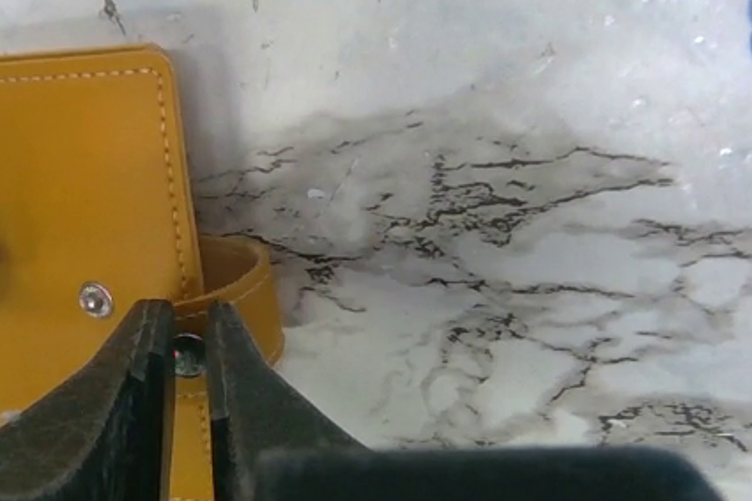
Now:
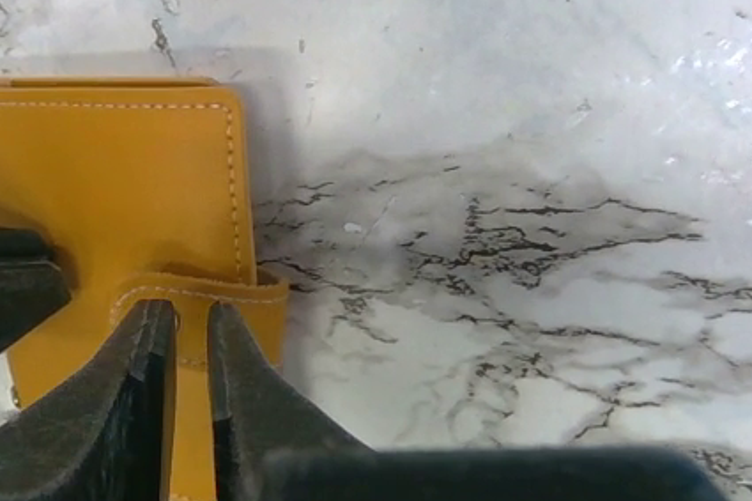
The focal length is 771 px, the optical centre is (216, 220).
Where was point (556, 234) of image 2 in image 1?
[525, 188]
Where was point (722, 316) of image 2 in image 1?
[696, 262]
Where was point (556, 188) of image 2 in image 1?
[523, 139]
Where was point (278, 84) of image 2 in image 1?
[233, 46]
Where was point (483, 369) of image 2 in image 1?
[456, 333]
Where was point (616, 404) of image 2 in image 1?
[593, 362]
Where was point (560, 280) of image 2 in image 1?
[530, 236]
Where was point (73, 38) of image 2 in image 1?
[18, 9]
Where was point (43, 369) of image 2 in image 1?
out of view
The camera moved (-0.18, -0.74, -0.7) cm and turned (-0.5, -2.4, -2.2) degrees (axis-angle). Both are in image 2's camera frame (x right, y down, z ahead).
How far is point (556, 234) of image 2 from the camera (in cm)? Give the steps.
Match in image 1: (525, 188)
Lens distortion: small
With the camera's turn undone = (525, 188) rotated by (0.5, 2.4, 2.2) degrees = (564, 193)
Disparity in y = 193 − 234 = -41 px
Pixels from centre = 193 − 220 = -27 px
Depth = (focal length × move down − pixels from centre × move ahead) ÷ disparity = (771 × (-0.74) − (-27) × (-0.7)) ÷ (-41) = (-570.54 − 18.9) ÷ (-41) = -589.44 ÷ (-41) = 14.4 cm
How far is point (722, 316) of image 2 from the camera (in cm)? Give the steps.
Match in image 1: (696, 262)
Lens distortion: small
With the camera's turn undone = (696, 262) rotated by (0.5, 2.4, 2.2) degrees = (740, 276)
Disparity in y = 276 − 316 = -40 px
Pixels from centre = 276 − 220 = 56 px
Depth = (focal length × move down − pixels from centre × move ahead) ÷ disparity = (771 × (-0.74) − 56 × (-0.7)) ÷ (-40) = (-570.54 − (-39.2)) ÷ (-40) = -531.34 ÷ (-40) = 13.3 cm
